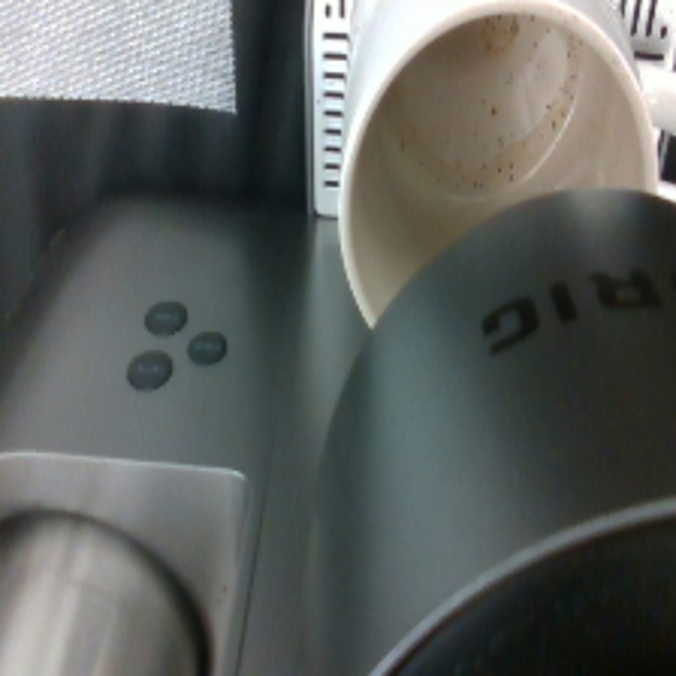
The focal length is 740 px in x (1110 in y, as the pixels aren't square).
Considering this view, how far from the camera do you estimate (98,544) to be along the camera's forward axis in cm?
26.5

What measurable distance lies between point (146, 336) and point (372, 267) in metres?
0.094

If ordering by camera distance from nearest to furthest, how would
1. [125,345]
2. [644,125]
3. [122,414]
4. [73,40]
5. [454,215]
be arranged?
[644,125], [122,414], [125,345], [454,215], [73,40]

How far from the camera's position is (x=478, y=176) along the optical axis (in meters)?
0.308

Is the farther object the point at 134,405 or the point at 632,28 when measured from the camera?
the point at 632,28

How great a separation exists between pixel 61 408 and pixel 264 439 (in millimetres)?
72

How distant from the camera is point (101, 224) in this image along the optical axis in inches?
13.24

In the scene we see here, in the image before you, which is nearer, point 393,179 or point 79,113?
point 393,179

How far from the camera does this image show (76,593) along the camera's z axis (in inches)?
10.14

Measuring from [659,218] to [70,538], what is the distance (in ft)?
0.709

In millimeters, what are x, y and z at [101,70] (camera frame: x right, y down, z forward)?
(-113, -81, 341)

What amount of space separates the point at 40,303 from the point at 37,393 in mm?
49

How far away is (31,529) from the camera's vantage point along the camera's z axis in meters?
0.267

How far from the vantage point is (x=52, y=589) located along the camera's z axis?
257mm

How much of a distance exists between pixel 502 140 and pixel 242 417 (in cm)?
13.0

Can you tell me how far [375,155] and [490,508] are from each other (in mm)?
192

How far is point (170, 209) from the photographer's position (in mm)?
341

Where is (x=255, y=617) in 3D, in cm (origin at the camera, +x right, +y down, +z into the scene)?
(-2.7, 5.4, 21.6)

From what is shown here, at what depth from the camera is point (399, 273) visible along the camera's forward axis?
271 millimetres

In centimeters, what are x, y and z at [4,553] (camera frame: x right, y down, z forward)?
(-12.2, 5.1, 26.7)

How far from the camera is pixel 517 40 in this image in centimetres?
28.6

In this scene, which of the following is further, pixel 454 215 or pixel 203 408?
pixel 454 215

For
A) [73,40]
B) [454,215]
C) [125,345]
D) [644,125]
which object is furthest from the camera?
[73,40]
